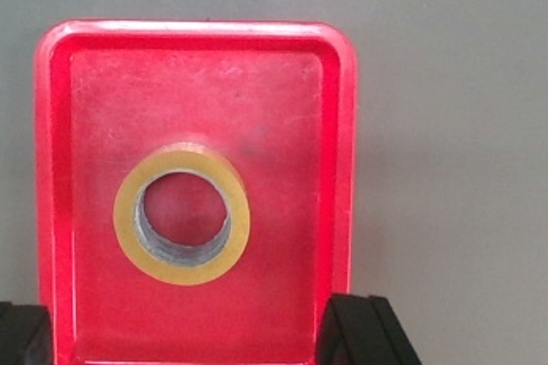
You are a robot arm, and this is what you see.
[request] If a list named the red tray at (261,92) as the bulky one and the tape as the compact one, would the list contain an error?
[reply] no
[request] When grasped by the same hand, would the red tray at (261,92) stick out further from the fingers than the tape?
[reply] yes
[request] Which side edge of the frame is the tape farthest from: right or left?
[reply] right
